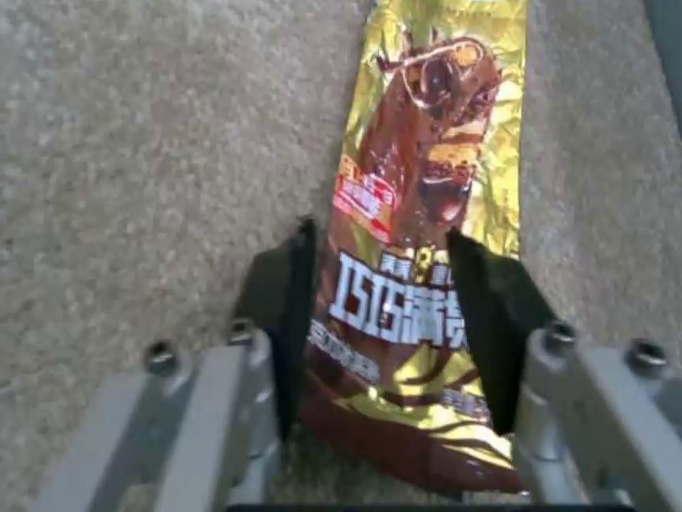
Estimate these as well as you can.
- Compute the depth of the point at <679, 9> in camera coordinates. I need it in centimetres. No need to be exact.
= 22
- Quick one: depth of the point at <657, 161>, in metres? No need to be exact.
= 0.18
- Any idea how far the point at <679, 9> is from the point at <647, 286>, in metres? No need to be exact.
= 0.15
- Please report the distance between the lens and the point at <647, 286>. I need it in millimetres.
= 170
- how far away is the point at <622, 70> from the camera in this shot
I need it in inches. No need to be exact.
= 7
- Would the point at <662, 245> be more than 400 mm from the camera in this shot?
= no
